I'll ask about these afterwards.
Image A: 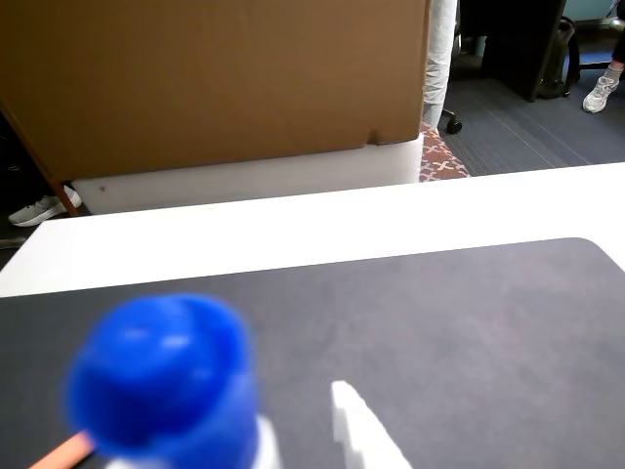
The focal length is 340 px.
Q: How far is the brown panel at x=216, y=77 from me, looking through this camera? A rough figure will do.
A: 12 inches.
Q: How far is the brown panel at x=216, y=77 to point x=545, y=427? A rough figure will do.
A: 13 inches.
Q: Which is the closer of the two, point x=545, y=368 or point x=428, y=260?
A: Point x=545, y=368.
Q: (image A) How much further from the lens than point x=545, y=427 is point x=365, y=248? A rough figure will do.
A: 3 inches.
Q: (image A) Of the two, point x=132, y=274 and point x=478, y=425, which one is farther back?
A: Point x=132, y=274.
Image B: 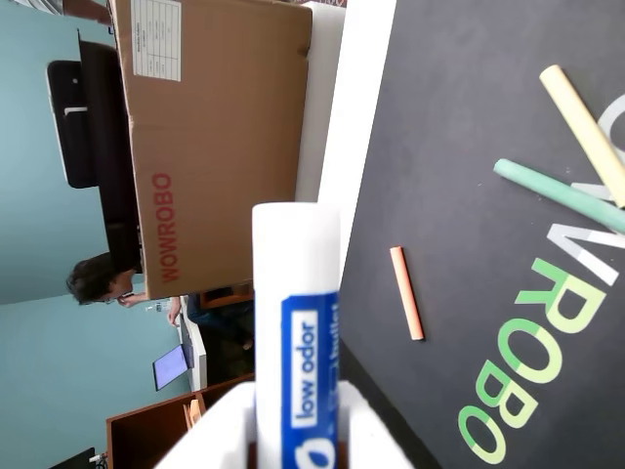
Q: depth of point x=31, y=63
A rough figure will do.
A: 83 inches.
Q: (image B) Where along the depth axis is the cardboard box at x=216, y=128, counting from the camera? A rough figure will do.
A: 17 inches.
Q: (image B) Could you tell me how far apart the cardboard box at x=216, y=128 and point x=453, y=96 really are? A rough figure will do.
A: 12 inches.
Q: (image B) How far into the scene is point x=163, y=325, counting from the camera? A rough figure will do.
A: 109 inches.
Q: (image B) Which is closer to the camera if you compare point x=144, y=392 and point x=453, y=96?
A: Point x=453, y=96.
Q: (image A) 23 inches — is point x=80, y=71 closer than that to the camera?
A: Yep.
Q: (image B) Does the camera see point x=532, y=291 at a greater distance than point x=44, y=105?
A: Nope.
